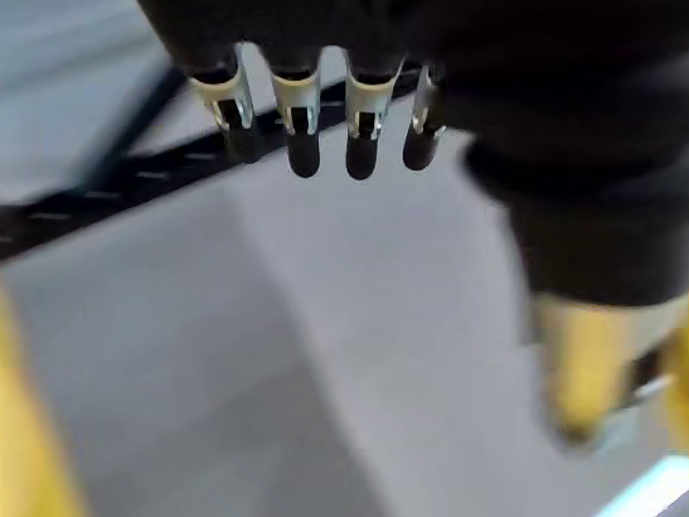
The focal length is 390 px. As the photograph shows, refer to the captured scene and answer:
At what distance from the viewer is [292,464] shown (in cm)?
61.8

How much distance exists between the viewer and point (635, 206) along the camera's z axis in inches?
5.64

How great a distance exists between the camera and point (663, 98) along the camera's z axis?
0.375 feet

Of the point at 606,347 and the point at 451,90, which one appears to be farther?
the point at 606,347

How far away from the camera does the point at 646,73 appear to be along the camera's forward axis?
0.11 m

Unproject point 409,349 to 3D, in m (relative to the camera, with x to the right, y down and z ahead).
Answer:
(0.111, 0.156, 0.662)

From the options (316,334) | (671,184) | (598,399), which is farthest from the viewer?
(316,334)

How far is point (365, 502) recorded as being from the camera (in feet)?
2.02

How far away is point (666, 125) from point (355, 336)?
0.57 metres

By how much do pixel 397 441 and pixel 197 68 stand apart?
0.64 metres

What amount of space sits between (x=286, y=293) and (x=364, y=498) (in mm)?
359

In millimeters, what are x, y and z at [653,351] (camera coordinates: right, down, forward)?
(171, 52, 222)

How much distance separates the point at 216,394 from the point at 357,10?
62.5cm

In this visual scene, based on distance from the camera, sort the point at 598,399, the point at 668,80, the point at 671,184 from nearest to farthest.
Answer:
the point at 668,80 → the point at 671,184 → the point at 598,399

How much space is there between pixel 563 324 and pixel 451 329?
487mm

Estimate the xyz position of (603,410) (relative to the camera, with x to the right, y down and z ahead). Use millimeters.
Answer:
(164, 97, 249)

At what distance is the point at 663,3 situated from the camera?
0.10 m

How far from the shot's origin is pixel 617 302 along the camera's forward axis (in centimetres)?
18.3

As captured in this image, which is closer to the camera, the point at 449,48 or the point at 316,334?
the point at 449,48

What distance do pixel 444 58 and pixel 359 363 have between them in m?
0.57

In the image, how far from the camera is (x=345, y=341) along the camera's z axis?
0.65 metres

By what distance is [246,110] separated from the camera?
7.85 inches

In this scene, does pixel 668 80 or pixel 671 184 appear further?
pixel 671 184
